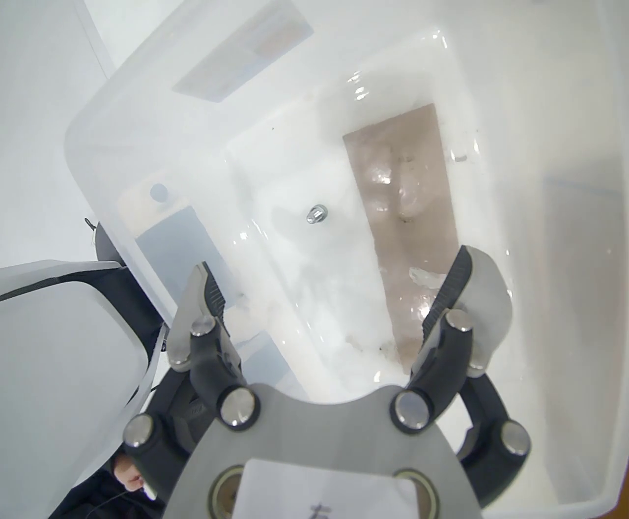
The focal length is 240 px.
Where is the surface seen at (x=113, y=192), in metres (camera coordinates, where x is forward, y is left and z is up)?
(0.104, 0.100, 0.027)

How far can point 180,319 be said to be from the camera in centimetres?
8.7

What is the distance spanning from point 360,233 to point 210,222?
117mm

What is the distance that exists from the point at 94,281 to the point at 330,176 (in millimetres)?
300

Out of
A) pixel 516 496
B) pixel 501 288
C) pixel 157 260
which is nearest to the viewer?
pixel 501 288

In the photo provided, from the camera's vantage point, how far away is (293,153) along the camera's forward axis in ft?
0.549

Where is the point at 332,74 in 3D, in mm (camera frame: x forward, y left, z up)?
(145, -5, 110)

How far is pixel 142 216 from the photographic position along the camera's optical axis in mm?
120

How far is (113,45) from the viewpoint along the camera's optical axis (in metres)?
0.163

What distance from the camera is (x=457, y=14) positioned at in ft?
0.399

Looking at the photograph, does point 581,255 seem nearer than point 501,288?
No

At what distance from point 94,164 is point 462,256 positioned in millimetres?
164

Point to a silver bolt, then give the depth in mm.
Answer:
[315,214], 177 mm

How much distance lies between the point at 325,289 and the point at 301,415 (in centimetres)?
14.7

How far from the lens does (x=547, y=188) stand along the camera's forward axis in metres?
0.142

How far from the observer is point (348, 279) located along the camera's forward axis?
0.641ft

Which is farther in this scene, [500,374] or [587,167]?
[500,374]

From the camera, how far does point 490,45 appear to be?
12.4 centimetres

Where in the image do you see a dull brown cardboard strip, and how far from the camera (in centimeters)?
(403, 197), 16.3 centimeters
